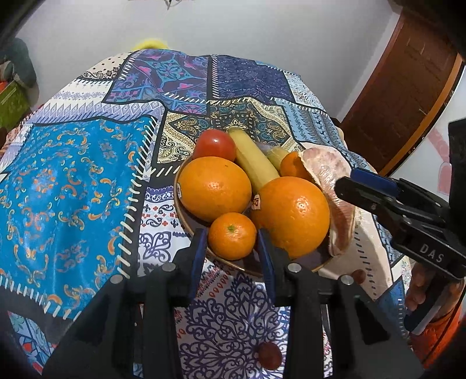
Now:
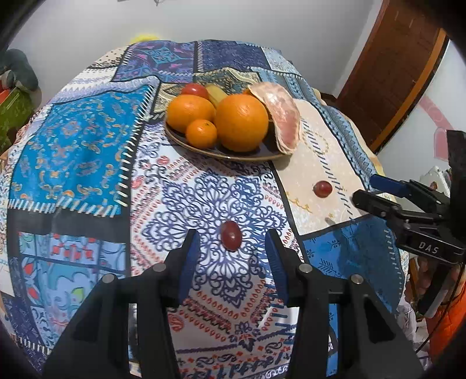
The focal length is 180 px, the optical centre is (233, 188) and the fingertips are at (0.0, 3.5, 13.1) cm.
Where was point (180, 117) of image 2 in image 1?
[203, 205]
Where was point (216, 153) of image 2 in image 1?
[250, 268]
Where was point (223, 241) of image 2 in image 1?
[262, 362]
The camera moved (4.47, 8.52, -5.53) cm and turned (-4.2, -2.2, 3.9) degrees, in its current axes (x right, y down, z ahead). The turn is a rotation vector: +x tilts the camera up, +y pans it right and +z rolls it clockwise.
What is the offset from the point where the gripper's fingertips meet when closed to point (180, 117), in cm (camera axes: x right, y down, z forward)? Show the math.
Match in image 1: (203, 205)
Lens distortion: too large to triangulate
Depth by eye ≈ 18.9 cm
Right of the camera ≈ -6.2 cm
Down from the camera ≈ -8.1 cm
From the fingertips = (right, down, depth) - fingertips = (-6.2, -8.1, 18.9) - (0.0, 3.5, 13.1) = (-6.2, -11.6, 5.8) cm
Between the fingers? no
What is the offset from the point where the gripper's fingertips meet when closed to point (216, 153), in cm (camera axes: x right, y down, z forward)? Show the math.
Match in image 1: (250, 268)
Lens distortion: small
With the camera's turn undone = (250, 268) rotated by (4.2, 2.2, -3.9) degrees = (261, 251)
Parallax in y = 251 - 153 = 98 px
Pixels from centre = 251 - 188 = 63 px
Depth = (focal length * move down - pixels from centre * move ahead) / parallax = (180 * 8.52 - 63 * (-5.53)) / 98 = (1533.6 - (-348.39)) / 98 = 1881.99 / 98 = 19.2 cm
Right of the camera = (x - centre x) * depth / focal length = (216 - 233) * 19.2 / 180 = -1.8 cm
Down from the camera = (y - centre y) * depth / focal length = (153 - 188) * 19.2 / 180 = -3.7 cm
From the fingertips = (right, down, depth) - fingertips = (-1.8, -3.7, 19.2) - (0.0, 3.5, 13.1) = (-1.8, -7.2, 6.1) cm
Between the fingers? no
